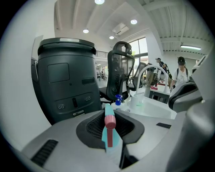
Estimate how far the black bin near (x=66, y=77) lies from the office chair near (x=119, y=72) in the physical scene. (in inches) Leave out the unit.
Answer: 23.2
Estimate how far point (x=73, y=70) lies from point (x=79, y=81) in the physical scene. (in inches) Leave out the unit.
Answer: 3.8
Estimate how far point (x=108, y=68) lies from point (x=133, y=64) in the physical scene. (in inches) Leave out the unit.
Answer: 18.5
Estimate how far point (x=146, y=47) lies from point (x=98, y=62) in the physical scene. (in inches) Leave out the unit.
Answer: 202.1
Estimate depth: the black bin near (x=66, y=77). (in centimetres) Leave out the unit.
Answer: 29.9
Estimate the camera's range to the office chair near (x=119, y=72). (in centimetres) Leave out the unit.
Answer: 66.6
